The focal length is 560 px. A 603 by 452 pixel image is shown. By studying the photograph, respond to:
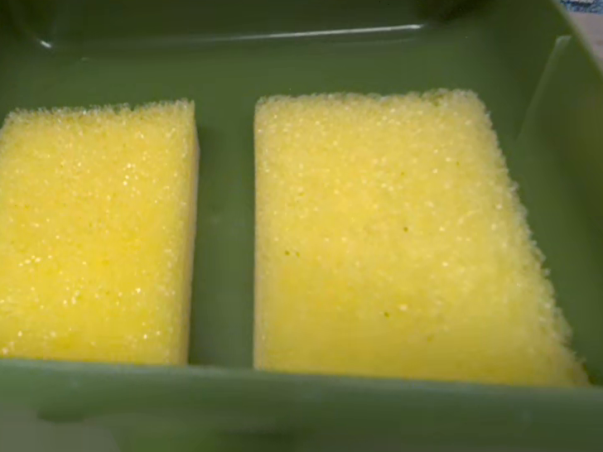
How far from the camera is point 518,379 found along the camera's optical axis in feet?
0.469

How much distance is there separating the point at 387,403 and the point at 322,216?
0.084m

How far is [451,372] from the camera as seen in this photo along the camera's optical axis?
0.467 feet

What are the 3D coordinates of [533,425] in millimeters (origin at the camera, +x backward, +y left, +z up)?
(-92, -31, -26)

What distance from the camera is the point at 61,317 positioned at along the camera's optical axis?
138 mm

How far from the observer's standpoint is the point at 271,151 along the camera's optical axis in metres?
0.184

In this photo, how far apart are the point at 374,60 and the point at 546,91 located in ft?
0.207

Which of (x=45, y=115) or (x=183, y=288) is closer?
(x=183, y=288)

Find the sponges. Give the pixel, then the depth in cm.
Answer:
[64, 237], 15.3 cm

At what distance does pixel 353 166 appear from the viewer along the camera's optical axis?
0.594ft

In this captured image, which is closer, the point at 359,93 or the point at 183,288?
the point at 183,288

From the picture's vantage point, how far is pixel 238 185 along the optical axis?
188mm

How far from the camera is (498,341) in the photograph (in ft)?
0.487

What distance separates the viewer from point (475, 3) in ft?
0.723

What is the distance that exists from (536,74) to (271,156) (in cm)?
7.9

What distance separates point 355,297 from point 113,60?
142 mm

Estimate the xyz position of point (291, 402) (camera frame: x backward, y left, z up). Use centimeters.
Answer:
(-8.7, 0.2, -2.4)
